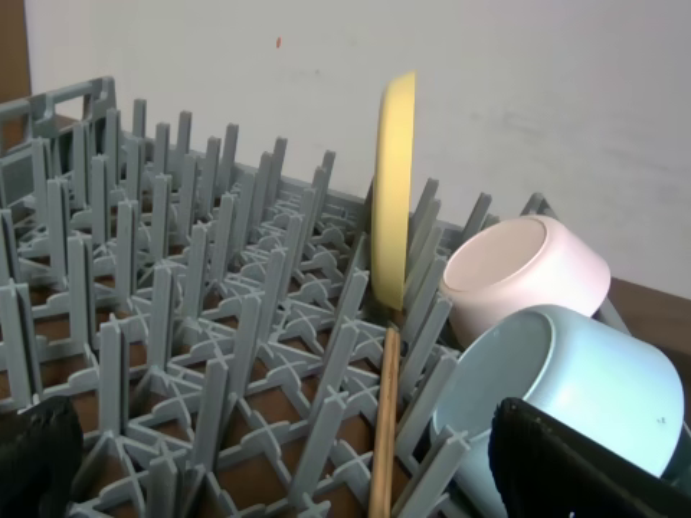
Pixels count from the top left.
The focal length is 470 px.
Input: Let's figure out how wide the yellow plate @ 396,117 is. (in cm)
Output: About 2.2 cm
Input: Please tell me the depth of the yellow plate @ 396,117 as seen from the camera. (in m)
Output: About 0.289 m
